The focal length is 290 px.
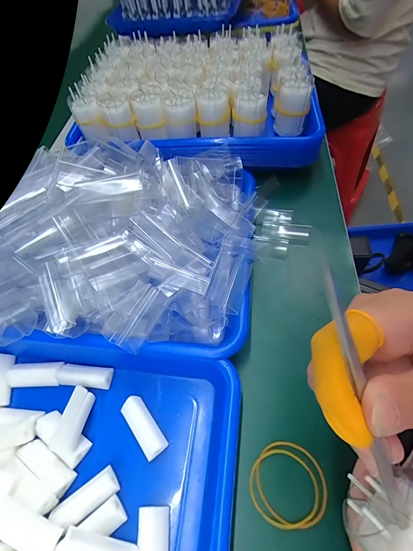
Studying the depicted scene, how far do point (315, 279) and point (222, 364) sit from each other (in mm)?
145

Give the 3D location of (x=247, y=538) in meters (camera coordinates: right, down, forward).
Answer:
(0.027, 0.175, 0.192)

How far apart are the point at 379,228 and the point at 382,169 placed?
130.9 centimetres

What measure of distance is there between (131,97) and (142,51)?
0.137 metres

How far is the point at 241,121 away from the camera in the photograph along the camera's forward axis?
0.351 m

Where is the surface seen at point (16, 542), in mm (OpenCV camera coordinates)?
(-114, 160, 173)

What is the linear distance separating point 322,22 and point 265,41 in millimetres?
700

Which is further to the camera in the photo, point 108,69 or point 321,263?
point 108,69

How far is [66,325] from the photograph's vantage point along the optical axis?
0.801 ft

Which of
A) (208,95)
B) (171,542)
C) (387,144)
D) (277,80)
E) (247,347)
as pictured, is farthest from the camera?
(387,144)

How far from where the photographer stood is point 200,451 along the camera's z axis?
22.2 cm

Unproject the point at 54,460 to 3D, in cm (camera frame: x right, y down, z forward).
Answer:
(-11.5, 13.9, 21.7)

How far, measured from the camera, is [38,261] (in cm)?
25.8

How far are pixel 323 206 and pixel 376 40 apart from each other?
0.805 metres

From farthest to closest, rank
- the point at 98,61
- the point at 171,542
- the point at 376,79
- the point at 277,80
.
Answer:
the point at 376,79 → the point at 98,61 → the point at 277,80 → the point at 171,542

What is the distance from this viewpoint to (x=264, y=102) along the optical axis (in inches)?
13.31

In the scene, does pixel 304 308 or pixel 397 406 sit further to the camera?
pixel 304 308

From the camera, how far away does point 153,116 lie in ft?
1.197

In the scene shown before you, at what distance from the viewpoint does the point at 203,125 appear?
373 mm

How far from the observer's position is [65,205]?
0.881 ft

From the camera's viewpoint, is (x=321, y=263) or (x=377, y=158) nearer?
(x=321, y=263)

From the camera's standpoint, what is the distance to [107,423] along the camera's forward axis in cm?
23.9

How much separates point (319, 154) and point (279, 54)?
7.10 inches
